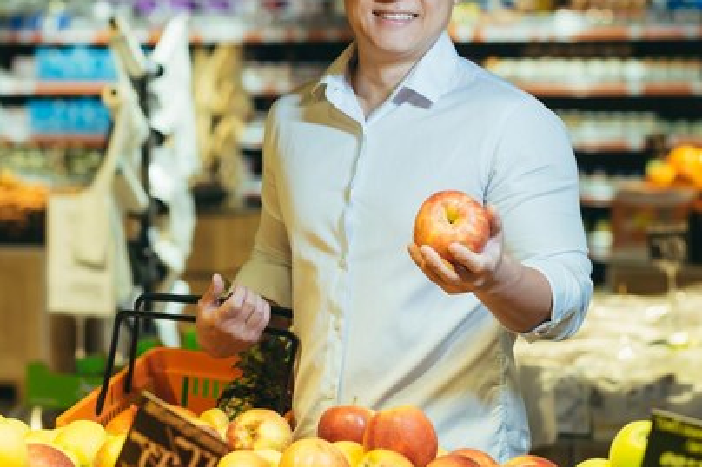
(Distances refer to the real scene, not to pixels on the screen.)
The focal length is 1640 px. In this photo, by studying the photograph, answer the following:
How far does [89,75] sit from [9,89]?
64cm

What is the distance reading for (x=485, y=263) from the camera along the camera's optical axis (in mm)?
2199

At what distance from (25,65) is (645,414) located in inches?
321

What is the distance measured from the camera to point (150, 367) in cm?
313

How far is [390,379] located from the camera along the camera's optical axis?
2704 mm

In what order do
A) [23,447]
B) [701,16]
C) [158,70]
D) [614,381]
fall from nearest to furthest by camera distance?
[23,447] → [614,381] → [158,70] → [701,16]

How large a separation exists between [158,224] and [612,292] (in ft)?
5.66

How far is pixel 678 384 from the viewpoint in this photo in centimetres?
409

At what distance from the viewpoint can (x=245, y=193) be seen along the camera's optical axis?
1080 centimetres

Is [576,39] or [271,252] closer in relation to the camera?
[271,252]

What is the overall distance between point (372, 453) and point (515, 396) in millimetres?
610

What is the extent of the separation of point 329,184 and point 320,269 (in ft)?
0.47

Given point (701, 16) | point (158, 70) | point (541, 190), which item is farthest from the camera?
point (701, 16)

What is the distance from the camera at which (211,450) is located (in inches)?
75.0

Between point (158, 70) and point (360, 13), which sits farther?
point (158, 70)

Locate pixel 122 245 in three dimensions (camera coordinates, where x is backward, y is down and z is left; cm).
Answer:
(-612, 5, 86)

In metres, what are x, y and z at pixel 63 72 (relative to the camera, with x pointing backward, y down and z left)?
(-11.28, -1.12, 1.99)

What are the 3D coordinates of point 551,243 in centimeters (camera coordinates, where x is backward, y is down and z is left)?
(-251, 2, -31)

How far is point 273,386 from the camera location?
320 centimetres

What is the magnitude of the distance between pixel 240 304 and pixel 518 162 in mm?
496

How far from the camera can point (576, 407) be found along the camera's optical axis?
4.08m

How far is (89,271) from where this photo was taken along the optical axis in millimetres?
6252
